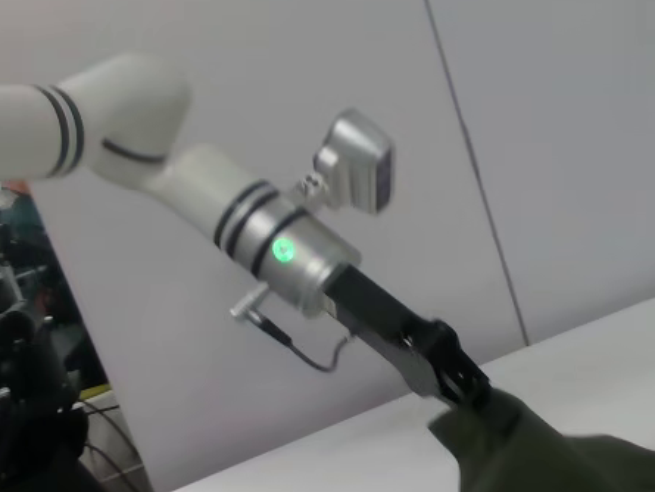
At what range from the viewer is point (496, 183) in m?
0.867

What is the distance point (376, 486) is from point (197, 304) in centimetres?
25.7

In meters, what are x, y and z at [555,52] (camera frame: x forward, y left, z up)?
(0.850, -0.218, 0.185)

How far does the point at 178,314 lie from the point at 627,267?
1.483 feet

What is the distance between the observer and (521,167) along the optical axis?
2.844ft

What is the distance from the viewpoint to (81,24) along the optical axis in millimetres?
787

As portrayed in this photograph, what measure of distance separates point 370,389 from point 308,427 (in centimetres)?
7.2

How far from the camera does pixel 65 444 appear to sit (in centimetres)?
181.1

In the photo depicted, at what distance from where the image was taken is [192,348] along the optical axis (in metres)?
0.854

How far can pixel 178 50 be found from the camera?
0.801 metres

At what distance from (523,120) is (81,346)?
1281 millimetres

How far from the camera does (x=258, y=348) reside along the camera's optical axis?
863mm

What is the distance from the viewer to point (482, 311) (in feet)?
2.921

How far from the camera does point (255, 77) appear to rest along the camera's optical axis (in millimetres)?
815

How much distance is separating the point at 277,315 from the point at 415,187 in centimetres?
18.2

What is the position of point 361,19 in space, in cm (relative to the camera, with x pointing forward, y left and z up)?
(81.8, -3.1, 20.6)

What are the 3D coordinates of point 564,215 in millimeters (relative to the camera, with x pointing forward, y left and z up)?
(883, -237, 30)

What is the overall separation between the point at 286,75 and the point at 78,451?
1263 millimetres
